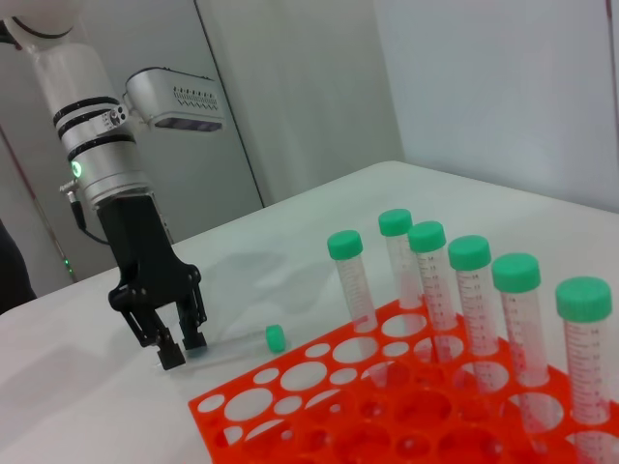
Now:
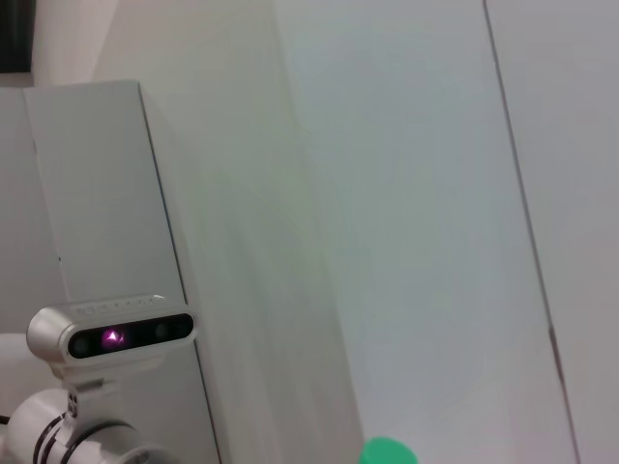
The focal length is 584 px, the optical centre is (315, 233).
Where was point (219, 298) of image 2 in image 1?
[241, 27]
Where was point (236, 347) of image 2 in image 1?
[264, 78]
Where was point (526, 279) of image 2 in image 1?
out of view
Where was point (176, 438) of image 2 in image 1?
[216, 173]
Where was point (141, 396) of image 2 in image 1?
[178, 136]
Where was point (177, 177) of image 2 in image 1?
out of view
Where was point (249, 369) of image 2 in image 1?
[279, 99]
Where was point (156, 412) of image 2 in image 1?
[194, 150]
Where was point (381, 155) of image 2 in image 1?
out of view
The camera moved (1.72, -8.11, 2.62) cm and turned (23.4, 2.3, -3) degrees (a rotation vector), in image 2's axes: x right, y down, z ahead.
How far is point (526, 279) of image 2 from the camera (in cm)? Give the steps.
In image 1: out of view, so can't triangulate
Estimated depth ~ 55.0 cm
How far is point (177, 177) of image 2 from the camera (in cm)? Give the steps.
In image 1: out of view, so can't triangulate
Estimated depth ~ 186.7 cm
